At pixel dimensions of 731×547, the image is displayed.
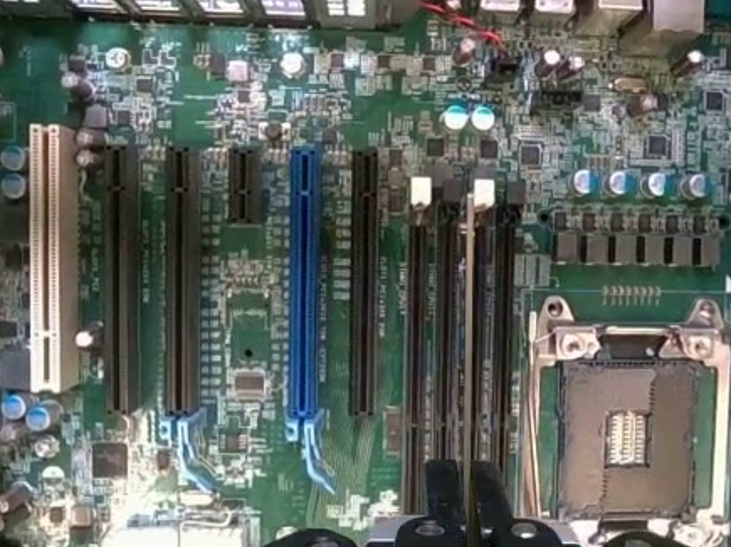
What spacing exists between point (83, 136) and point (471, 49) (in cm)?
12.8

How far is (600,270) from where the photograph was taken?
230mm

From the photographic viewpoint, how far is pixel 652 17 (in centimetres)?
19.9

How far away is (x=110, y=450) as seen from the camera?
9.16 inches

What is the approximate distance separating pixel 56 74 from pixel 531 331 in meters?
0.184

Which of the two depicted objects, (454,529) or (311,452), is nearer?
(454,529)

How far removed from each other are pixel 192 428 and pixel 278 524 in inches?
1.81

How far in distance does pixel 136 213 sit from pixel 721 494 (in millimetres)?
231

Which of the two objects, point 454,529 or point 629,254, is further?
point 629,254

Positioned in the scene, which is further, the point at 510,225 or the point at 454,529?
the point at 510,225

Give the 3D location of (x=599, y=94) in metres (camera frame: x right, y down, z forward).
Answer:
(0.083, -0.063, 0.228)

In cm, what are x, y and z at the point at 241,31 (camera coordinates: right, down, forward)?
(-4.2, -8.3, 22.8)

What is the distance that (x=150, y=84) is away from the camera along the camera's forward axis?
9.00 inches

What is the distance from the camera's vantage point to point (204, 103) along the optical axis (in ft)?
0.753

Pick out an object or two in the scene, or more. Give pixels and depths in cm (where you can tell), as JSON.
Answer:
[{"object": "ram", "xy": [468, 309]}, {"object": "green motherboard", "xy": [237, 356], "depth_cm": 23.2}, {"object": "open processor socket", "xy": [631, 432], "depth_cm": 23.1}]

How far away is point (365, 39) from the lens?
0.749ft

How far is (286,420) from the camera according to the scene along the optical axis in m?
0.223

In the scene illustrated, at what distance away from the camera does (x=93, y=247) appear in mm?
231
